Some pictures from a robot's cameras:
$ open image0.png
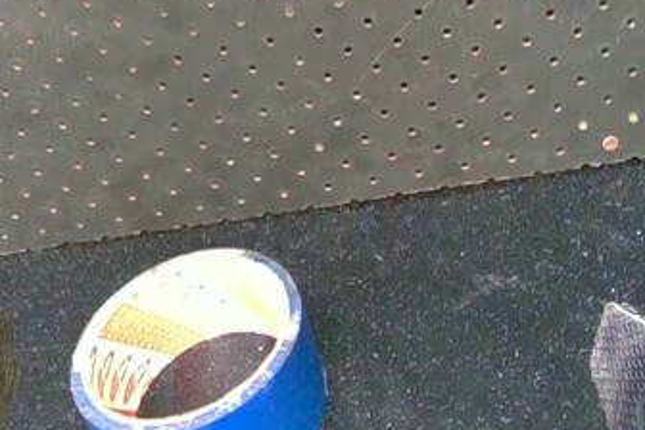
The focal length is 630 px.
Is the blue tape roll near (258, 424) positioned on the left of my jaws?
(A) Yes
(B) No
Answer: A
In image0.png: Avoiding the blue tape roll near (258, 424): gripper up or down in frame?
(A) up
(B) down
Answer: A
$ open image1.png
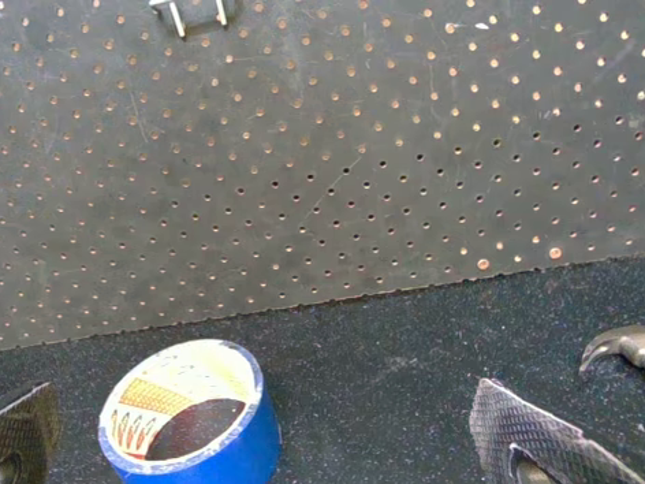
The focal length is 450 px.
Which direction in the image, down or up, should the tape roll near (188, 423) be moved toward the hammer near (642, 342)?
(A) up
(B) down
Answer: A
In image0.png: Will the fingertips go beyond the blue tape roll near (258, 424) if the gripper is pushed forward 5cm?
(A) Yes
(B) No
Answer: B
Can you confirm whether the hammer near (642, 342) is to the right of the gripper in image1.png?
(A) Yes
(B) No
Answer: A
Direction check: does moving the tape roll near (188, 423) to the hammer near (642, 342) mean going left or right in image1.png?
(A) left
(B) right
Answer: B
